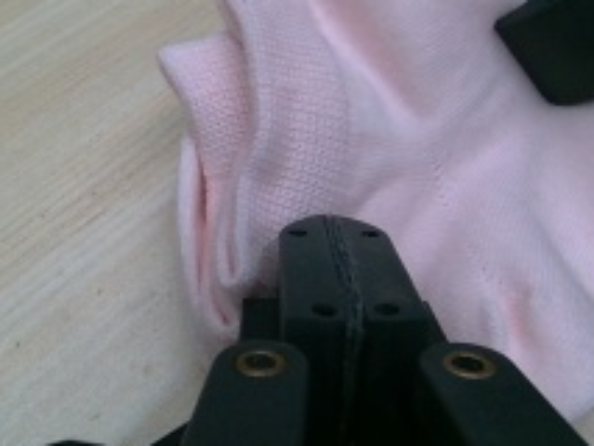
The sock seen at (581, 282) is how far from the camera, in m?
That's 0.103m.
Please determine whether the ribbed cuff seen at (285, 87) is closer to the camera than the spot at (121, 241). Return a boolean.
True
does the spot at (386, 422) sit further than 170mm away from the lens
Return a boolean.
False
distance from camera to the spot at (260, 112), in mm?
The spot at (260, 112) sits about 98mm away.
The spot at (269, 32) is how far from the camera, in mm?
103mm from the camera.
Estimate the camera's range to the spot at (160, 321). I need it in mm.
115mm, roughly.
